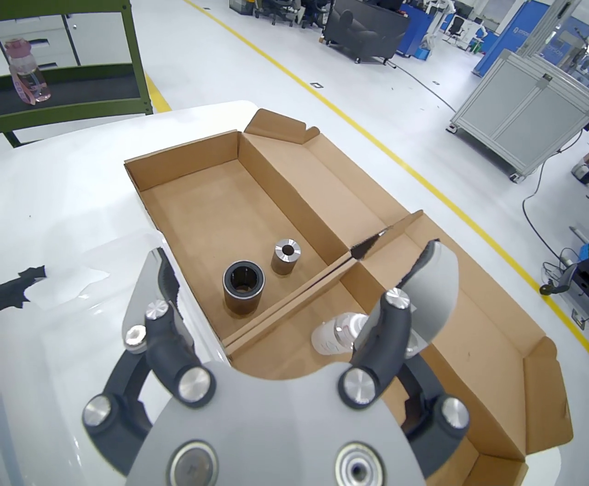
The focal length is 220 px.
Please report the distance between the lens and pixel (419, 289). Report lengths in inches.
3.4 inches.
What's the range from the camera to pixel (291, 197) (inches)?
15.0 inches.
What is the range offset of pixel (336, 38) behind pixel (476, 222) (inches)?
49.5 inches.
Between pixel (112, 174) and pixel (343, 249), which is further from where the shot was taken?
Pixel (112, 174).
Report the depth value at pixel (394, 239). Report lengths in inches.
16.0 inches.
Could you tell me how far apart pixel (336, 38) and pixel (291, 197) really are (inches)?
138.1 inches.
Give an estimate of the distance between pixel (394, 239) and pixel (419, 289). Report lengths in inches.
13.9 inches.
